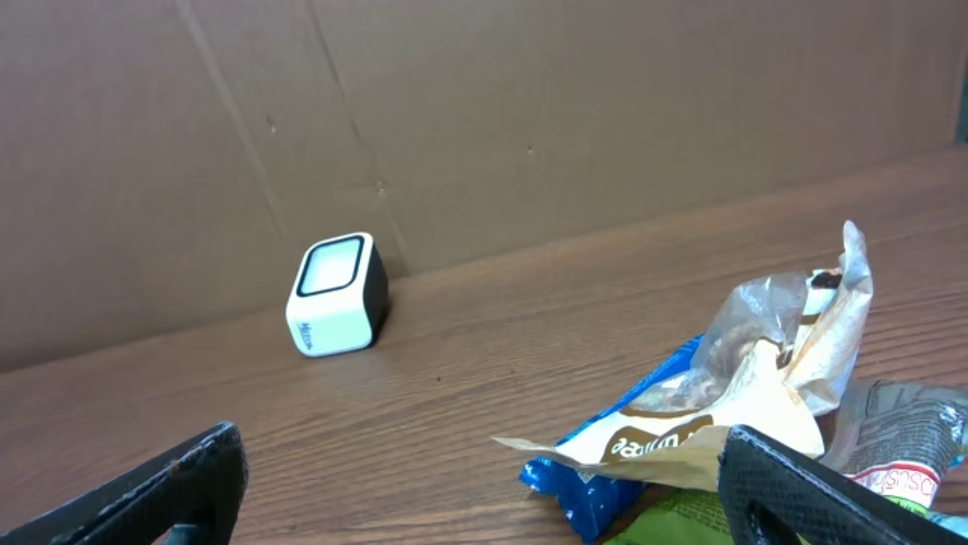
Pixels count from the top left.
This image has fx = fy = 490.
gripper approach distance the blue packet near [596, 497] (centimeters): 11
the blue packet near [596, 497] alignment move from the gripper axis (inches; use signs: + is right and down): (+2, +6)
